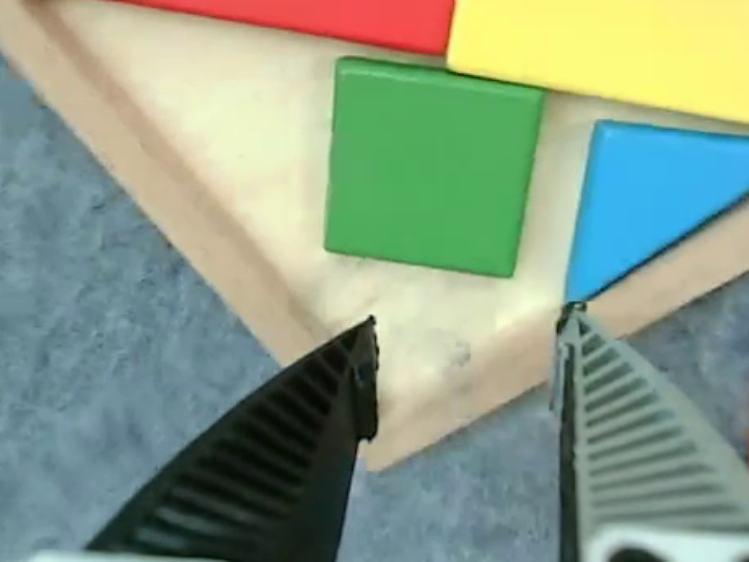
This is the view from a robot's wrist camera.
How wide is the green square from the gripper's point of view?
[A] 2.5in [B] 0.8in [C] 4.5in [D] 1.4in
[D] 1.4in
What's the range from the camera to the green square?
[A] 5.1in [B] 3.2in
[A] 5.1in
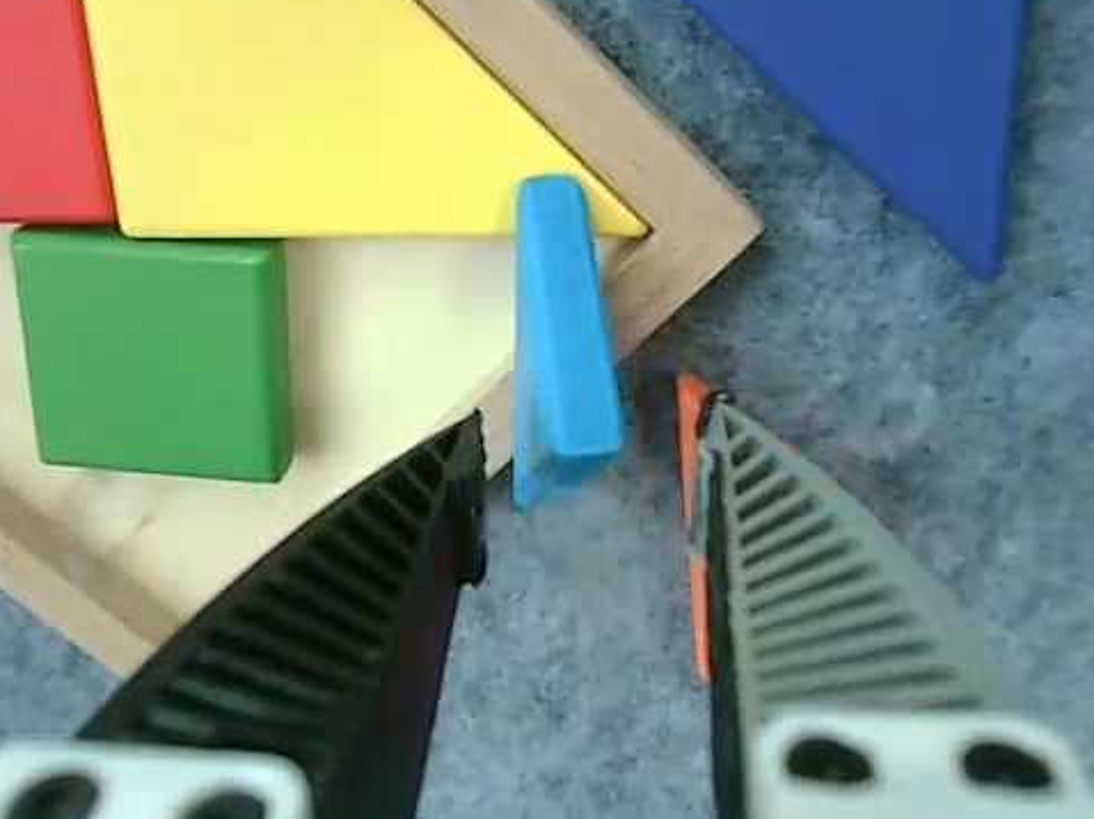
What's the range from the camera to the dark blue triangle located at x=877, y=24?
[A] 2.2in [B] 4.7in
[B] 4.7in
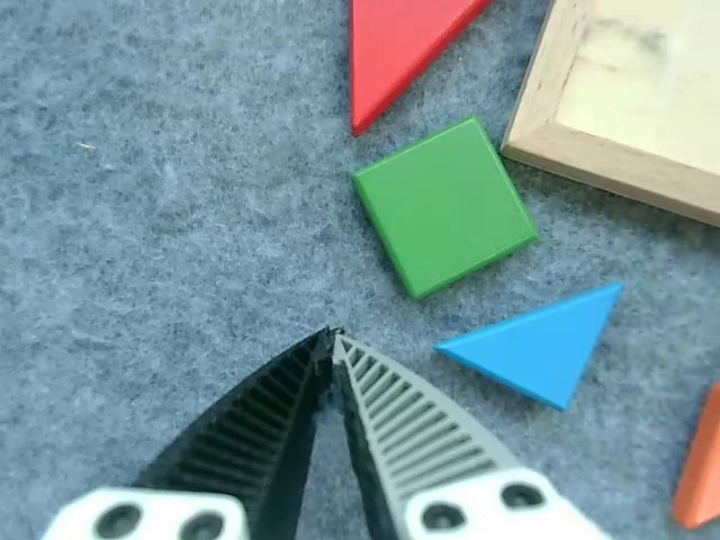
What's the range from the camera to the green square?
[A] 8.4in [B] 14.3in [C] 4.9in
[C] 4.9in
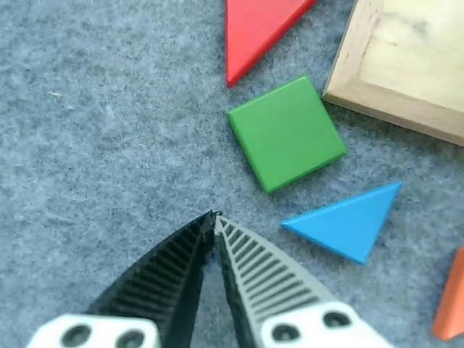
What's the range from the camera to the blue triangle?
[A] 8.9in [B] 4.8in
[B] 4.8in
